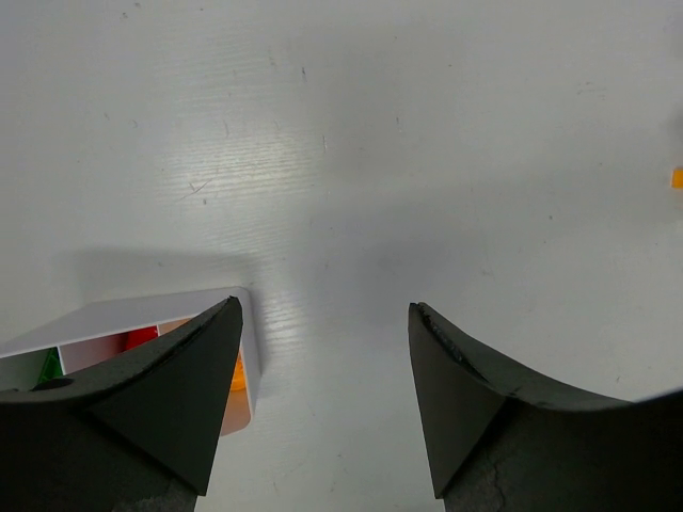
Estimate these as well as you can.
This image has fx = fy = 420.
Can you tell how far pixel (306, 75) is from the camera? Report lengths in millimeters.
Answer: Its depth is about 339 mm.
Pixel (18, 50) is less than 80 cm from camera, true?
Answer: yes
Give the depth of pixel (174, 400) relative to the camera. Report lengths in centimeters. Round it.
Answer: That's 9 cm.
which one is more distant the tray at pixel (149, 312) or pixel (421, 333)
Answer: Probably the tray at pixel (149, 312).
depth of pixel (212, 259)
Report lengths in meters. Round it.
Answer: It's about 0.36 m away.
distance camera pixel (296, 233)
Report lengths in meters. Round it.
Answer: Its depth is about 0.36 m.
